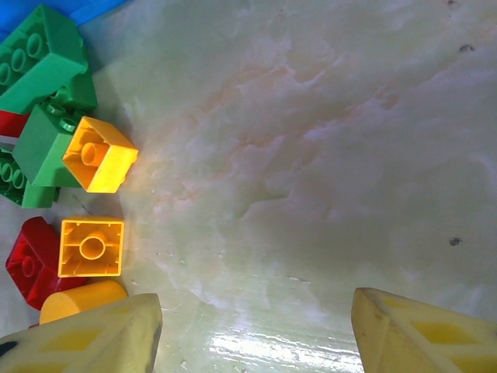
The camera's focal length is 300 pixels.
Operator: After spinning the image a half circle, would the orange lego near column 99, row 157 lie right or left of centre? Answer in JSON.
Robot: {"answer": "right"}
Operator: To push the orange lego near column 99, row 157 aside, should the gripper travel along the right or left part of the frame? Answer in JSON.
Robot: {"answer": "left"}
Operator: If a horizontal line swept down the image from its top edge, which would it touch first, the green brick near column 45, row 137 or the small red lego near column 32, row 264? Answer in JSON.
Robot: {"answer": "the green brick"}
